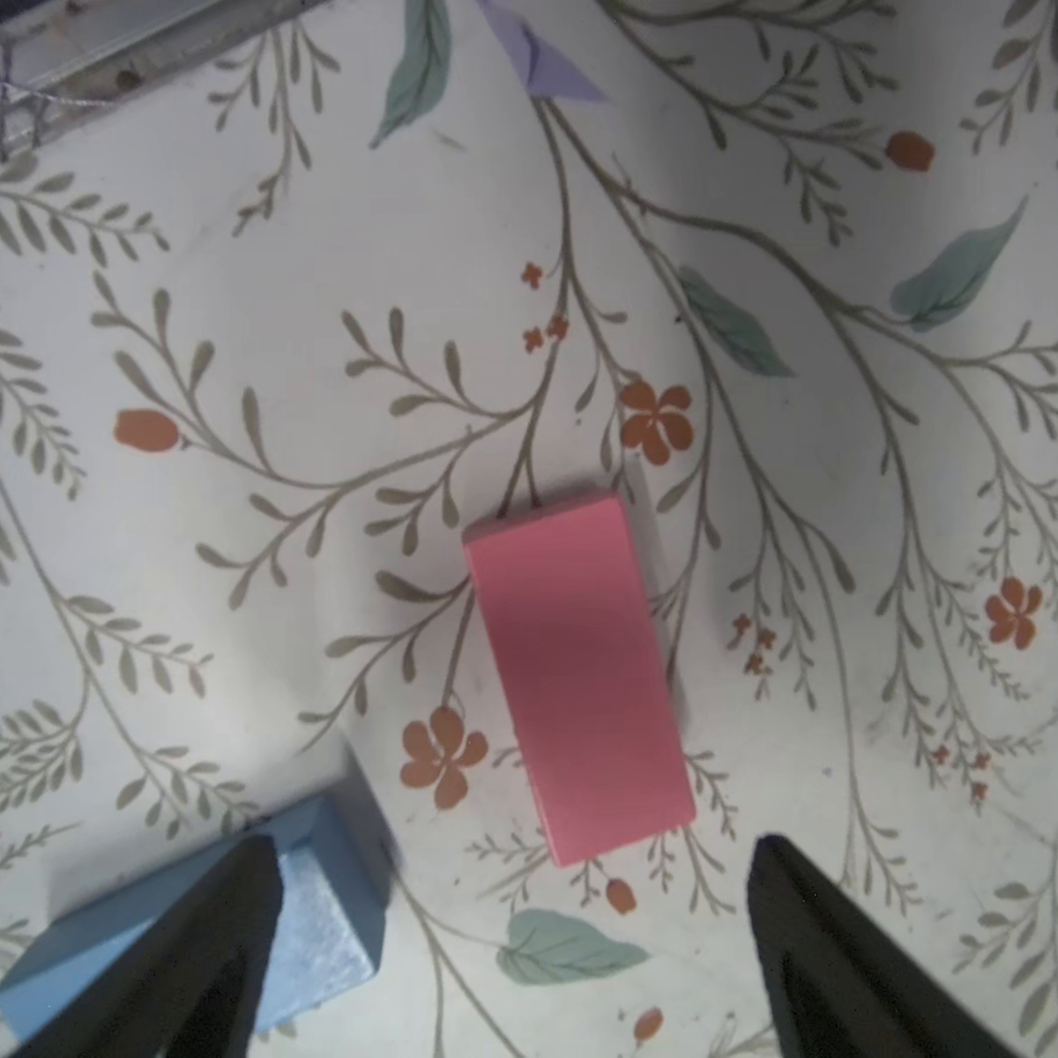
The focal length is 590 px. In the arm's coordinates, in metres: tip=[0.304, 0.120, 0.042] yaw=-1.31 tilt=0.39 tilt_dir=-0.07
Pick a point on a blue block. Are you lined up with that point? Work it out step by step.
Blue block: at (324, 905)
Spot straight below the gripper: (494, 775)
Offset right in the image ≈ -0.032 m
Offset up in the image ≈ -0.013 m
Image right, in the arm's axes = (cos(yaw), sin(yaw)) = (cos(-1.31), sin(-1.31)) = (0.258, -0.966)
Image up, in the arm's axes = (-sin(yaw), cos(yaw)) = (0.966, 0.258)
Move = offset right × image right + offset up × image up = -0.032 × (0.258, -0.966) + (-0.013) × (0.966, 0.258) = (-0.021, 0.028) m
Goal = tip + move = (0.304, 0.120) + (-0.021, 0.028) = (0.283, 0.148) m
Distance to move = √((-0.021)² + 0.028²) = 0.035 m
Lined up (within 0.02 m)? 0.035 ≥ 0.02, so no
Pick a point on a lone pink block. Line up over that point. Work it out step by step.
Lone pink block: at (577, 677)
Spot straight below the gripper: (494, 775)
Offset right in the image ≈ 0.014 m
Offset up in the image ≈ 0.024 m
Image right, in the arm's axes = (cos(yaw), sin(yaw)) = (cos(-1.31), sin(-1.31)) = (0.258, -0.966)
Image up, in the arm's axes = (-sin(yaw), cos(yaw)) = (0.966, 0.258)
Move = offset right × image right + offset up × image up = 0.014 × (0.258, -0.966) + 0.024 × (0.966, 0.258) = (0.027, -0.007) m
Goal = tip + move = (0.304, 0.120) + (0.027, -0.007) = (0.331, 0.113) m
Distance to move = √(0.027² + (-0.007)²) = 0.028 m
Lined up already (within 0.02 m)? 0.028 ≥ 0.02, so no
